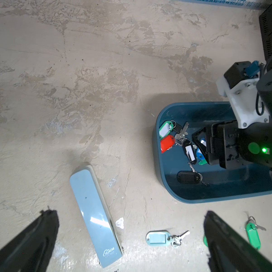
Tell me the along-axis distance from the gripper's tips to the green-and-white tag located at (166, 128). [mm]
About 231 mm along the axis.
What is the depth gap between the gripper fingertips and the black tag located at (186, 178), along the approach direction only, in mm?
177 mm.
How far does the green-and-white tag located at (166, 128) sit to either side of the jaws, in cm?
Roughly 7.5 cm right.
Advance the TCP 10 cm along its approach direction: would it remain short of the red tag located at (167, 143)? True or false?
True
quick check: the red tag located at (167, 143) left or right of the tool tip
My answer: right.
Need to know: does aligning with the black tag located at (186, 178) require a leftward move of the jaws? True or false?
False
